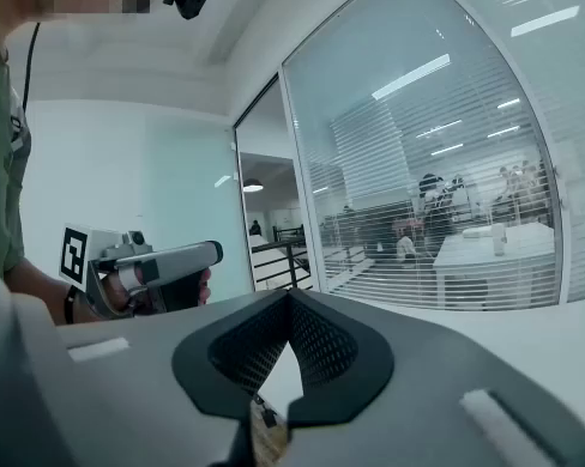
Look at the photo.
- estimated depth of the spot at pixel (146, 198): 1391 mm
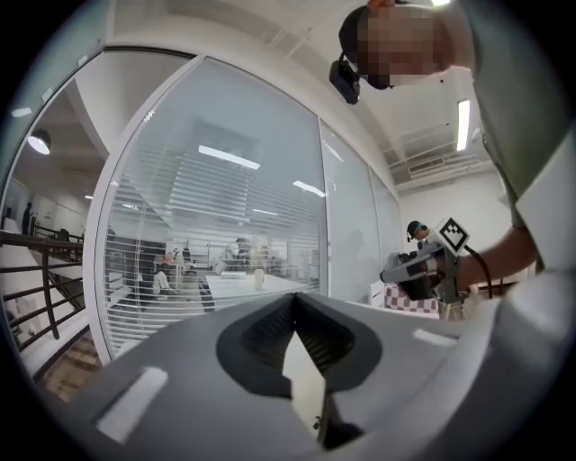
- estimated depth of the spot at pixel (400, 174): 3055 mm
